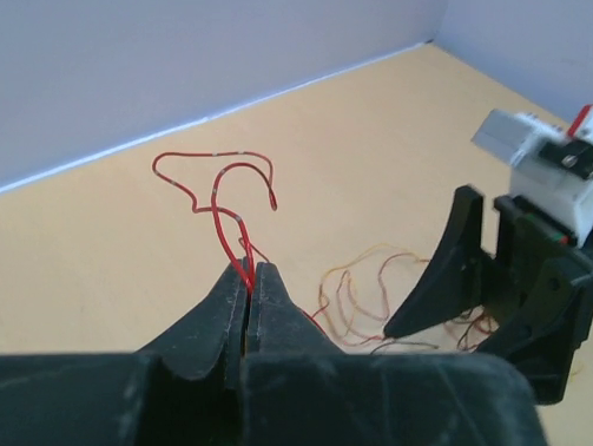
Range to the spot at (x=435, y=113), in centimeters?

78.0

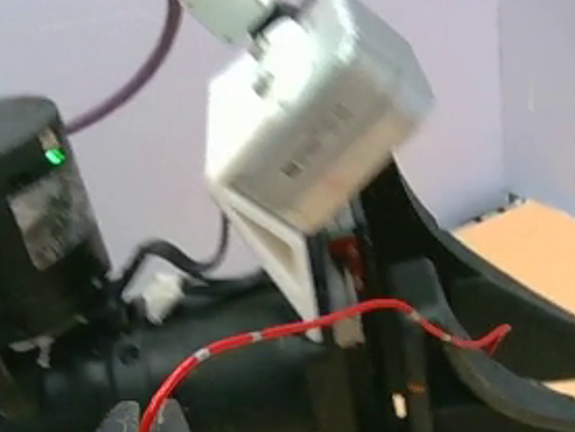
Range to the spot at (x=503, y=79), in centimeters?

90.2

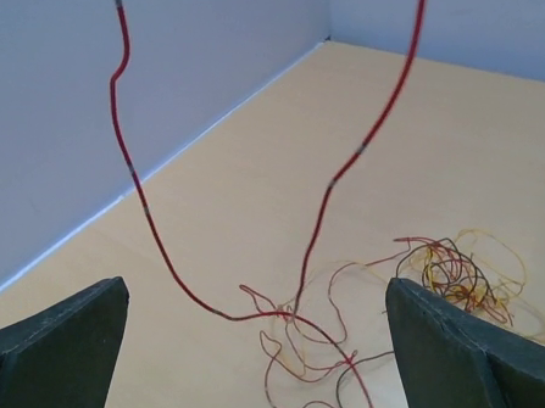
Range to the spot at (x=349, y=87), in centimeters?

82.9

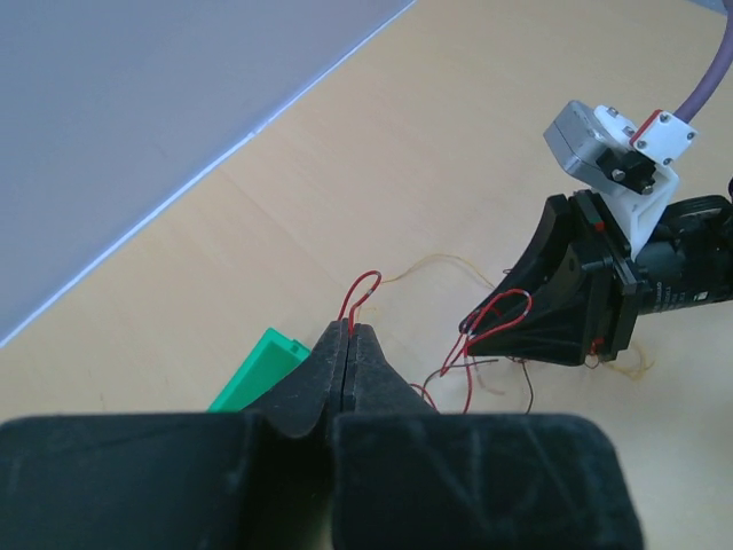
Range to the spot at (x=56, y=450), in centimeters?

3.3

